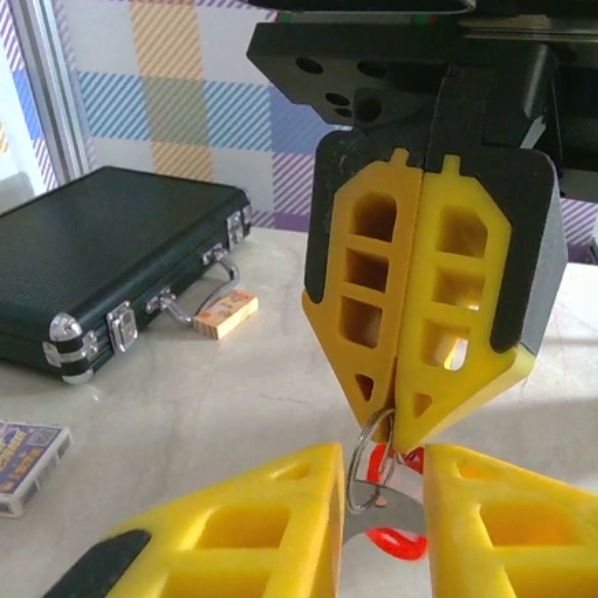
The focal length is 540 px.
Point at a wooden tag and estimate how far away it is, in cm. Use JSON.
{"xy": [232, 309], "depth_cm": 51.0}
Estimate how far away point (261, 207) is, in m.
0.771
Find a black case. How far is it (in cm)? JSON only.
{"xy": [52, 281], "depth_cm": 43.6}
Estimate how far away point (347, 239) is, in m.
0.117
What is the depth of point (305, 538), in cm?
6.3
